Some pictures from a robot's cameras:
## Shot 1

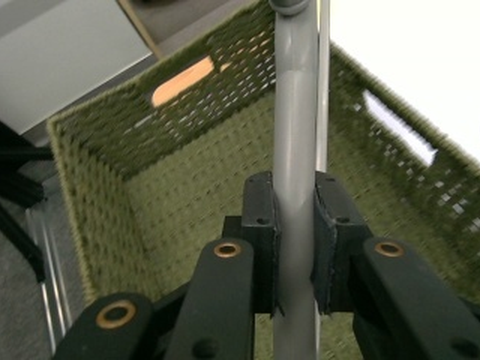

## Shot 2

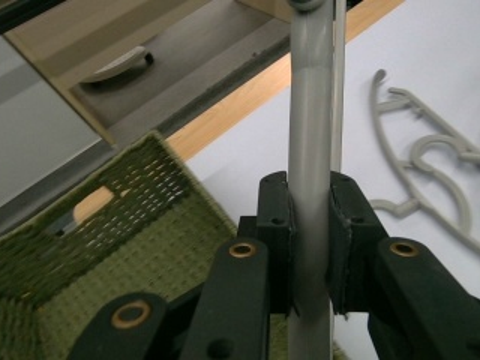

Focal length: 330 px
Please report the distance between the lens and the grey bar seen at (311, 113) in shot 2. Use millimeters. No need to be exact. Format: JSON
{"estimate_mm": 91}
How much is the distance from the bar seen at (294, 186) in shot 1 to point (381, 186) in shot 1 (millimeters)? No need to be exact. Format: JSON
{"estimate_mm": 252}
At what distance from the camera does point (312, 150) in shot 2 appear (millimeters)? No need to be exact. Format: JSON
{"estimate_mm": 92}
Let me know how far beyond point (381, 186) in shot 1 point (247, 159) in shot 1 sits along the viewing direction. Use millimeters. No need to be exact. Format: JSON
{"estimate_mm": 61}
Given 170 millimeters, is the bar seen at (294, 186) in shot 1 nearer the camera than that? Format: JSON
{"estimate": true}
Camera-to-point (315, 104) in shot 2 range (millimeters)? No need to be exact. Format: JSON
{"estimate_mm": 91}
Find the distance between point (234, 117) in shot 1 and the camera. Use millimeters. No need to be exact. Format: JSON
{"estimate_mm": 408}
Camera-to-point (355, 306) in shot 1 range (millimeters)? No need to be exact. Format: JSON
{"estimate_mm": 76}
